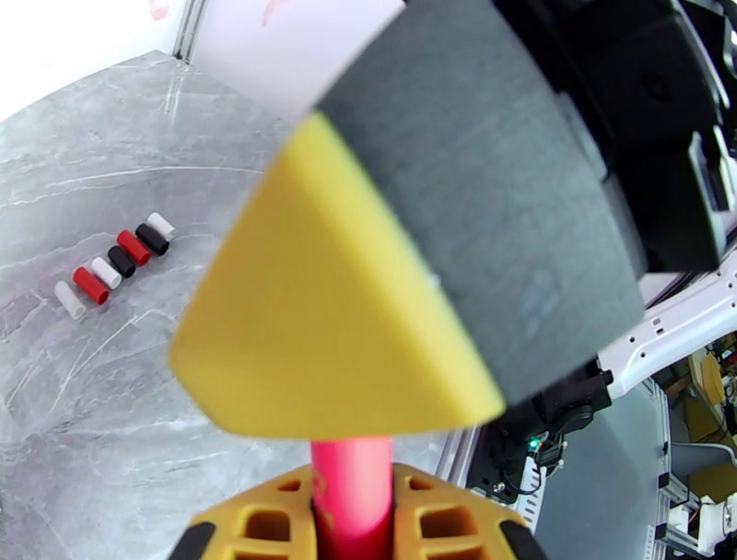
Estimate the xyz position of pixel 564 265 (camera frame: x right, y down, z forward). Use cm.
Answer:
(2.3, -0.3, 3.9)

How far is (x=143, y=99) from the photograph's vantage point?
442 millimetres

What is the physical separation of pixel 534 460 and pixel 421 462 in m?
0.153

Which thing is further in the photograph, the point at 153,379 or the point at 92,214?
the point at 92,214

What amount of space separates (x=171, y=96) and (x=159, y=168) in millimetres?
179

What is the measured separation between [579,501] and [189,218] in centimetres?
58.4

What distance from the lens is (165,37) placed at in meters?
0.526

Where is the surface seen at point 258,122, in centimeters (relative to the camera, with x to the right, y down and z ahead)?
(-15.2, -25.2, 52.2)

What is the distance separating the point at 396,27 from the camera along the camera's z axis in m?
0.032

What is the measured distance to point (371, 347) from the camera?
1.40 inches

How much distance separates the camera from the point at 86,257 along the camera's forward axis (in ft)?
0.962

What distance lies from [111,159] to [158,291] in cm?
19.9

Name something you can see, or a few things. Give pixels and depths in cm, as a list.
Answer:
- pink pen (349, 479): 6.0 cm

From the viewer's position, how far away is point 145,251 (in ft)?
1.030

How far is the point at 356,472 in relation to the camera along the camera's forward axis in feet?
0.198

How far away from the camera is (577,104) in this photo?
48mm

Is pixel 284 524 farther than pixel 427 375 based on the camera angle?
Yes

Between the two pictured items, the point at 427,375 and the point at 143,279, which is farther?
the point at 143,279
